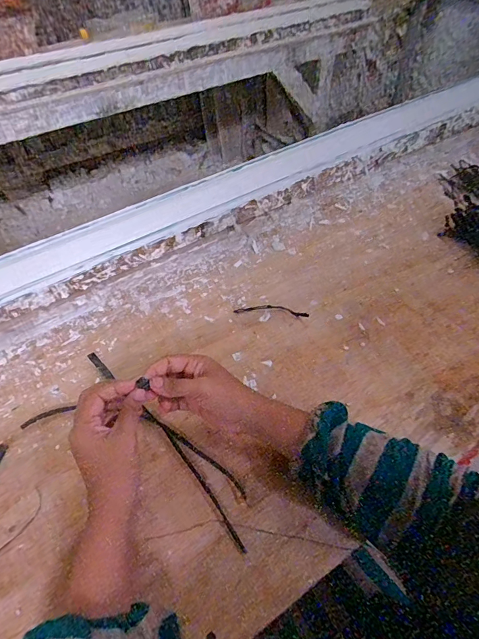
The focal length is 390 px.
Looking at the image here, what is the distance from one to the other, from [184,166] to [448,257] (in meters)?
2.141

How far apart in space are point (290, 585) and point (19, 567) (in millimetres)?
256

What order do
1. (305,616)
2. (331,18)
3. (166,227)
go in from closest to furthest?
(305,616)
(166,227)
(331,18)

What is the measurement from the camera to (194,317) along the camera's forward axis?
55.7cm

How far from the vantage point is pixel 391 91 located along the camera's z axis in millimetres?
1882

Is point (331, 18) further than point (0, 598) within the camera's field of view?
Yes

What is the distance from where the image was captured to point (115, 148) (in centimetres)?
229.7

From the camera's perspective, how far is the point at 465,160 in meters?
0.790

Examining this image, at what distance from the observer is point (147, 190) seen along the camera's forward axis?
2405 millimetres

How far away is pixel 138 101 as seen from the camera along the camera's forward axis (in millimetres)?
1306

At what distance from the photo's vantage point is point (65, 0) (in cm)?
179.9

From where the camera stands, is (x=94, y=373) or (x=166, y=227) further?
(x=166, y=227)

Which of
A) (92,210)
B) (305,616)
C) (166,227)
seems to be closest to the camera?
(305,616)

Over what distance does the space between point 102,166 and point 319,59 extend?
135.2 centimetres

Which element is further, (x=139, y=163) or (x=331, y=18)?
(x=139, y=163)

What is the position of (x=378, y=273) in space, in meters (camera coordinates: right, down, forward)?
(0.215, -0.072, 0.600)

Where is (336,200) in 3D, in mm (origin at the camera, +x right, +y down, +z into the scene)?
(182, -223, 728)

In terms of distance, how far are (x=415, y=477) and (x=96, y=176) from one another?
2.383 m

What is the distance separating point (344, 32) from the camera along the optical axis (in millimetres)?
1503

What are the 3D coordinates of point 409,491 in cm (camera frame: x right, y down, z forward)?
(15.2, 15.3, 34.4)

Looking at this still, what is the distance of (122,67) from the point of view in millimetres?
1236

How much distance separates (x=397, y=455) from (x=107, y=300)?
44.1cm

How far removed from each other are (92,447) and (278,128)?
7.442ft
